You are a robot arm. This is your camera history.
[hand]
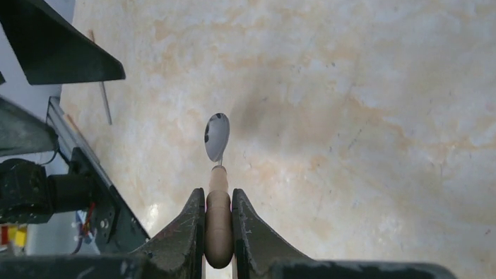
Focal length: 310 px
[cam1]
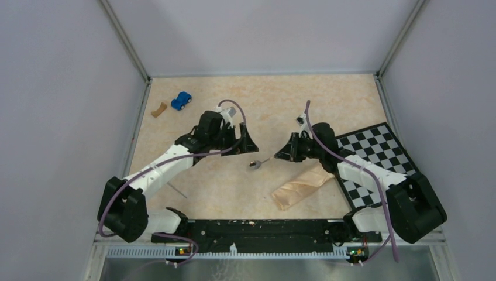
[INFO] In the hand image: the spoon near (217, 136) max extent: 3.8 centimeters
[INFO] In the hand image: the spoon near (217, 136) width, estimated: 1.9 centimeters
